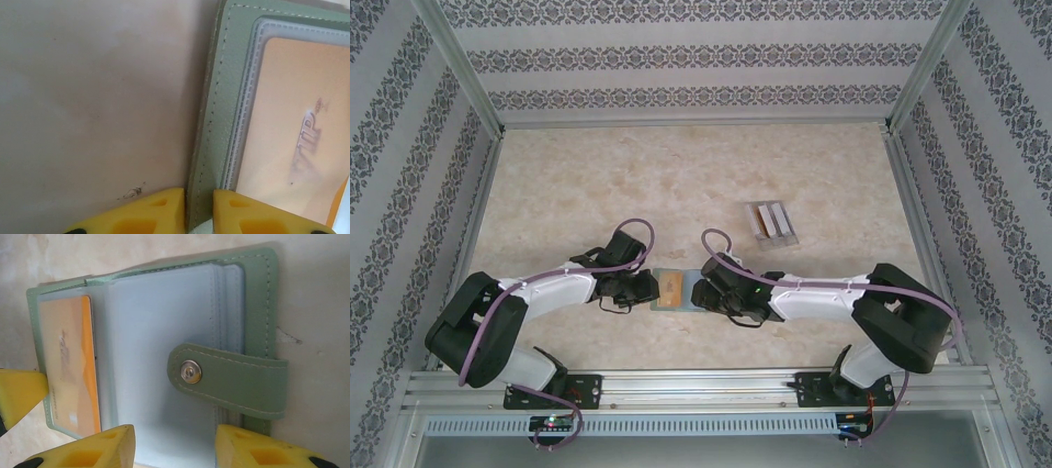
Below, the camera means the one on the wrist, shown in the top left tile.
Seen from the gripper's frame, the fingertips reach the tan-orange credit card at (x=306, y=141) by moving 4 cm right, 1 cm up and 2 cm forward.
